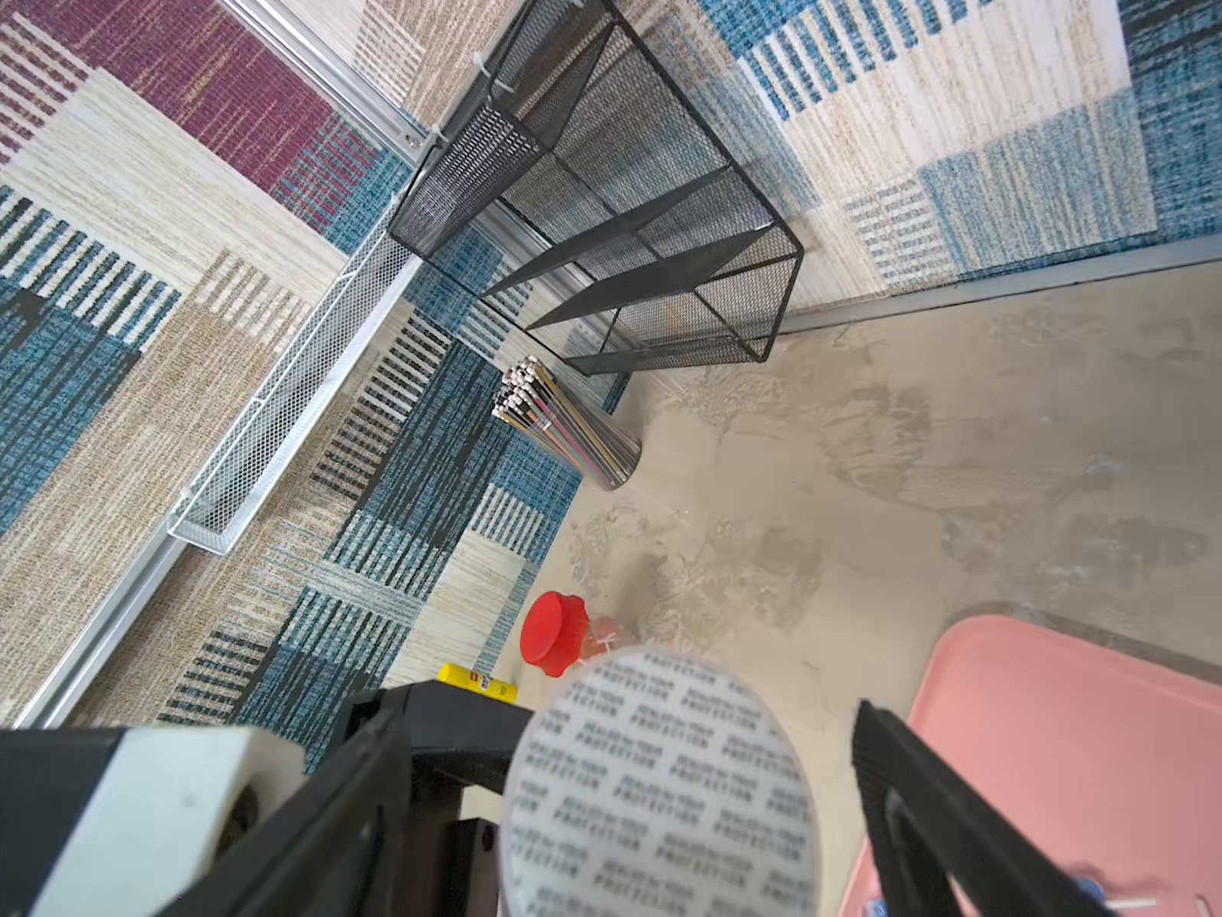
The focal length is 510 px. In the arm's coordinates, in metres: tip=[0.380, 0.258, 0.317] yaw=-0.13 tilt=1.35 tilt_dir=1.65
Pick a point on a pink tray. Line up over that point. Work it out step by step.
Pink tray: pixel (1169, 785)
Where the gripper would land: (637, 747)
Gap right in the picture ≈ 0.069 m
Gap up in the picture ≈ 0.043 m, ignoring height (the point only appears below the landing spot because of the viewpoint)
Picture right, in the arm's axes = (cos(yaw), sin(yaw)) = (cos(-0.13), sin(-0.13)) = (0.992, -0.130)
Picture up, in the arm's axes = (-sin(yaw), cos(yaw)) = (0.130, 0.992)
Move = gap right × picture right + gap up × picture up = 0.069 × (0.992, -0.130) + 0.043 × (0.130, 0.992) = (0.074, 0.034) m
Goal = tip + move = (0.380, 0.258) + (0.074, 0.034) = (0.454, 0.292) m
Length of the move = √(0.074² + 0.034²) = 0.081 m
Lined up to begin with (within 0.02 m)? 0.081 ≥ 0.02, so no
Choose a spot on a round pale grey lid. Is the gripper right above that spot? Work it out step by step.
Round pale grey lid: pixel (660, 816)
Where the gripper would land: (637, 747)
Gap right in the picture ≈ 0.009 m
Gap up in the picture ≈ -0.012 m
Picture right, in the arm's axes = (cos(yaw), sin(yaw)) = (cos(-0.13), sin(-0.13)) = (0.992, -0.130)
Picture up, in the arm's axes = (-sin(yaw), cos(yaw)) = (0.130, 0.992)
Move = gap right × picture right + gap up × picture up = 0.009 × (0.992, -0.130) + (-0.012) × (0.130, 0.992) = (0.007, -0.013) m
Goal = tip + move = (0.380, 0.258) + (0.007, -0.013) = (0.387, 0.245) m
Length of the move = √(0.007² + (-0.013)²) = 0.015 m
Lined up (within 0.02 m)? 0.015 < 0.02, so yes
